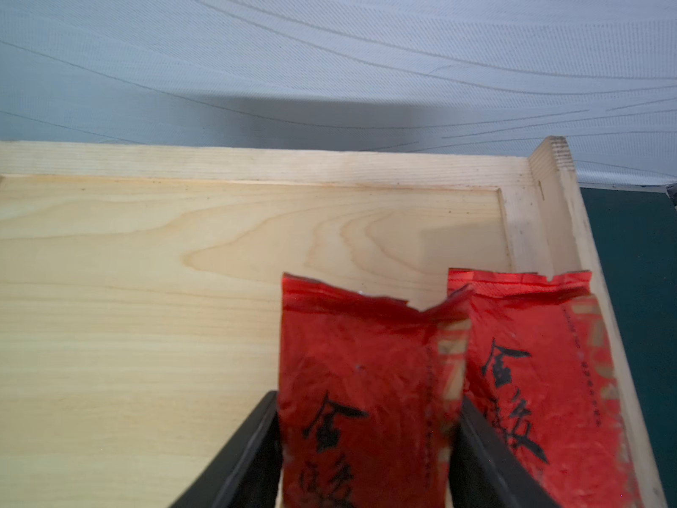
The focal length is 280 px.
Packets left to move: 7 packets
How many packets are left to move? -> 7 packets
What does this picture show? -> A black gripper is at a red packet with dark handwritten-style characters, beside a similar packet, over a pale wooden tray.
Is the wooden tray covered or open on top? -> Open on top
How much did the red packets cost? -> The photo doesn't show what they cost, so I can't tell.
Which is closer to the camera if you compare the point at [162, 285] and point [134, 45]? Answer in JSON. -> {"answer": "point at [162, 285]"}
